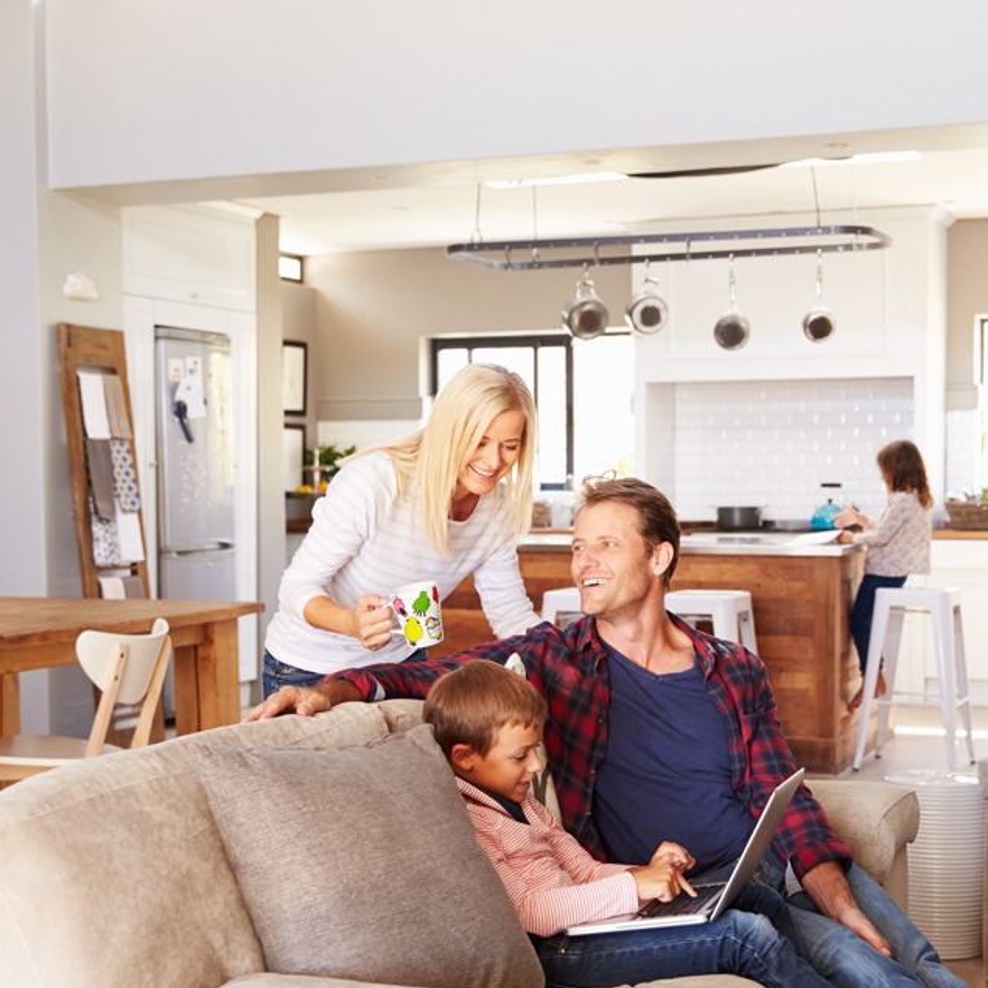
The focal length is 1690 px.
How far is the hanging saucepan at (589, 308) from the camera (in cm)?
777.0
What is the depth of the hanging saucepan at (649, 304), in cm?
807.8
